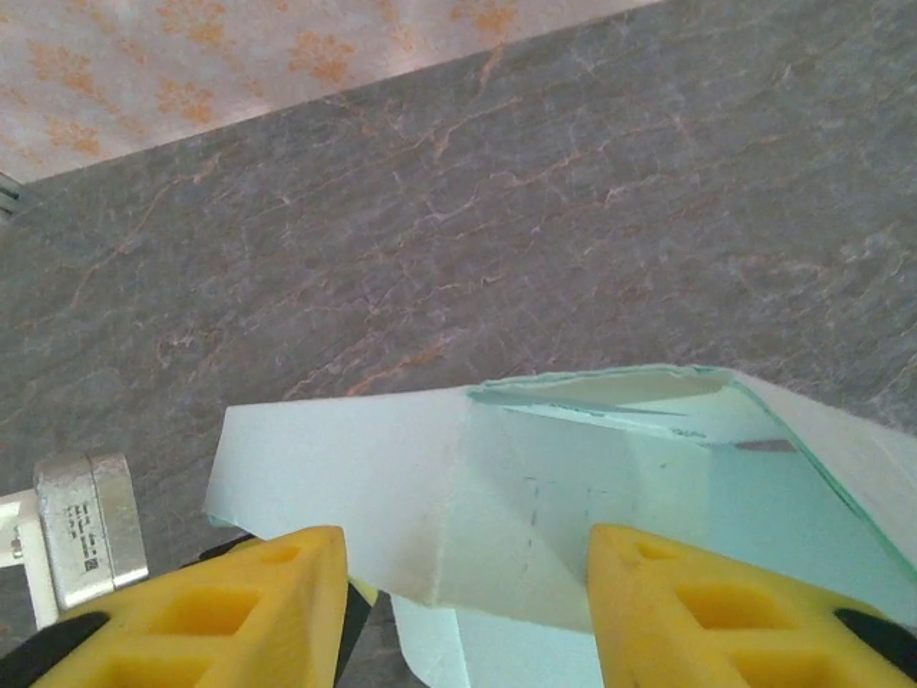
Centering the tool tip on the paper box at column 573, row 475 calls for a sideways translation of 22 millimetres right.
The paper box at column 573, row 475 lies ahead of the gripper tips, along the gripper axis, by 21 millimetres.
